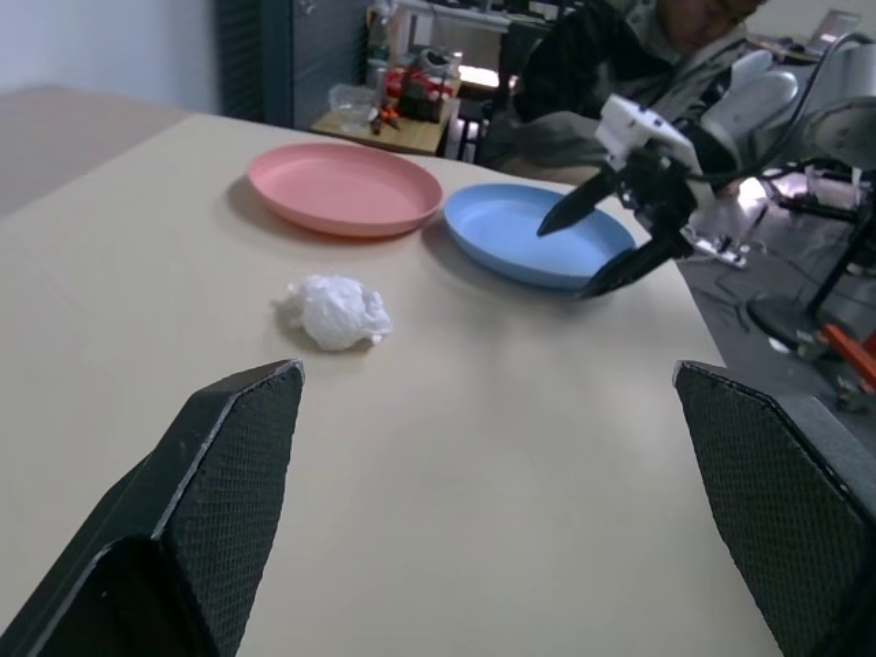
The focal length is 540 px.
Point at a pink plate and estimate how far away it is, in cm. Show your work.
Location: (348, 190)
Edges: (251, 180), (440, 199)
Span in the image = √((440 - 251)² + (199 - 180)²) = 190 px
True span ≈ 18.2 cm
Depth = focal length × true span / span in the image = 540 × 18.2 / 190 = 51.7 cm
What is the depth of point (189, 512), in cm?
6.1
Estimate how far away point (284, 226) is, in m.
0.477
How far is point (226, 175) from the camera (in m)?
0.538
